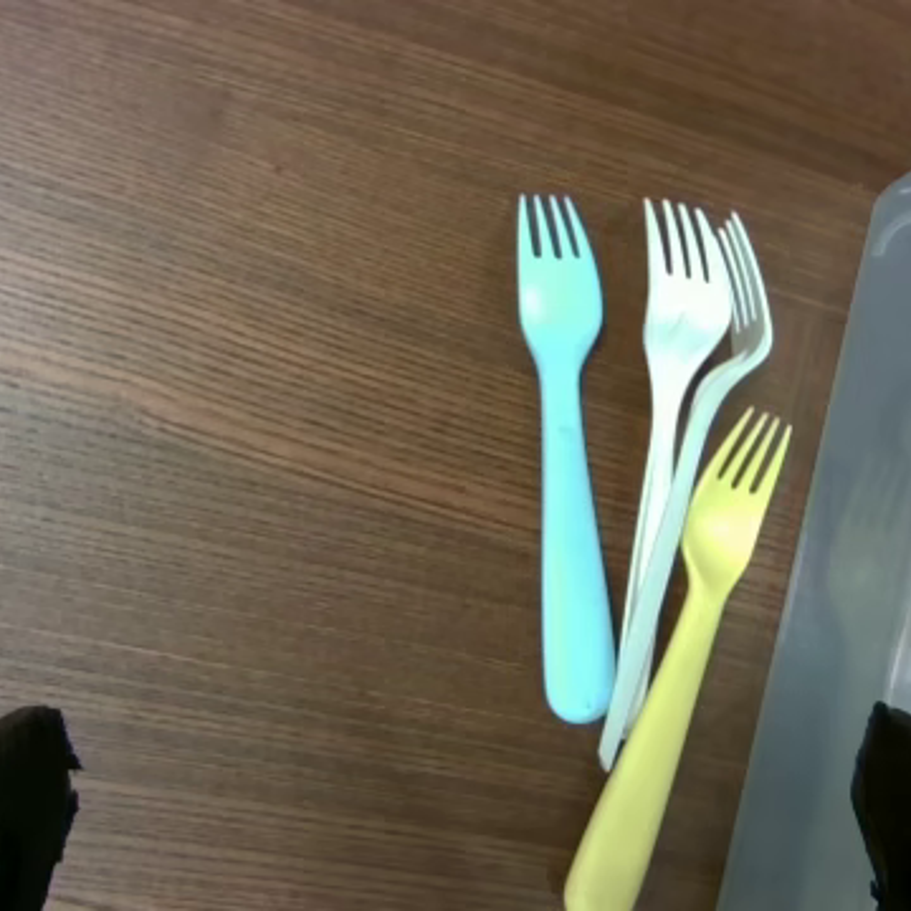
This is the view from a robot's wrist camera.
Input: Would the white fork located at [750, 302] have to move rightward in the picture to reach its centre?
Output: No.
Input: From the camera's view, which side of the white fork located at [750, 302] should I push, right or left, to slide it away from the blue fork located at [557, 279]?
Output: Left.
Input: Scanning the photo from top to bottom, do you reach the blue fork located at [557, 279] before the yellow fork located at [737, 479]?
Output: Yes.
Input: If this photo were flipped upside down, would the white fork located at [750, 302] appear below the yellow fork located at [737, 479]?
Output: Yes.
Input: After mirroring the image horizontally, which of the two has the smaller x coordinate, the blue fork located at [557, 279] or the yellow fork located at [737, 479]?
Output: The yellow fork.
